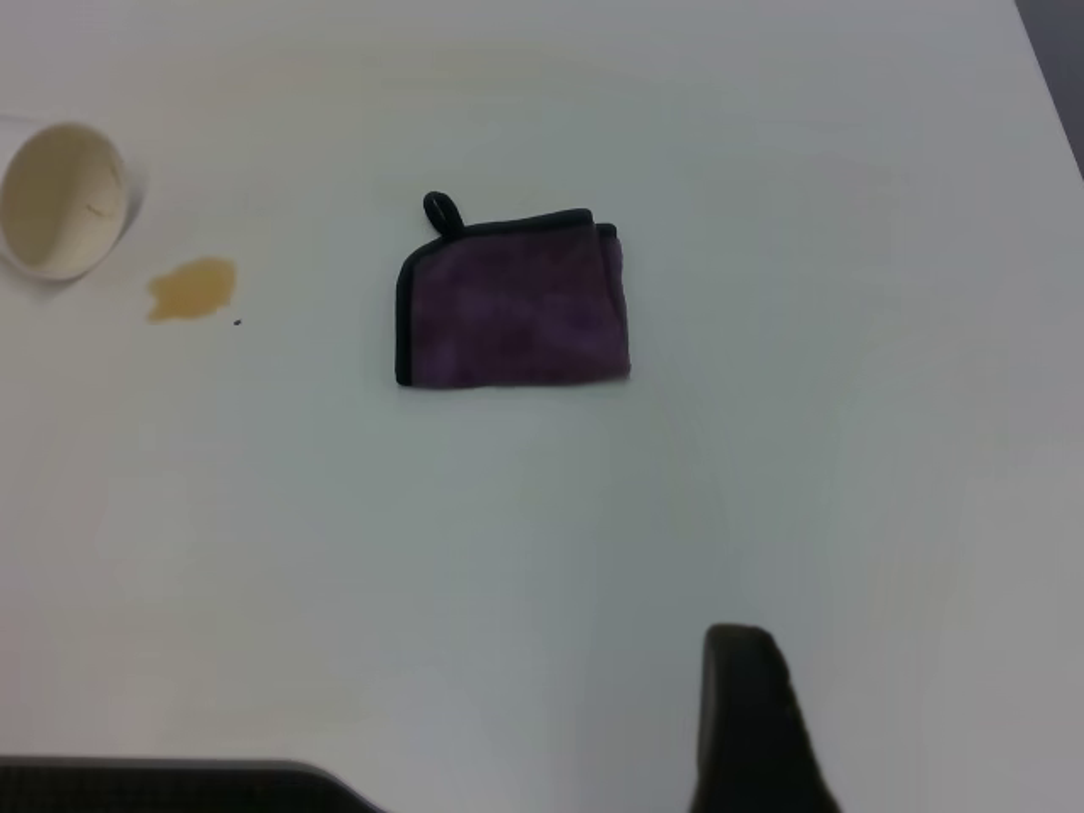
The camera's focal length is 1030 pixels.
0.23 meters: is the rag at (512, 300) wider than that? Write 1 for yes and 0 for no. 0
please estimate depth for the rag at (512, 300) Its depth is about 22.7 inches.
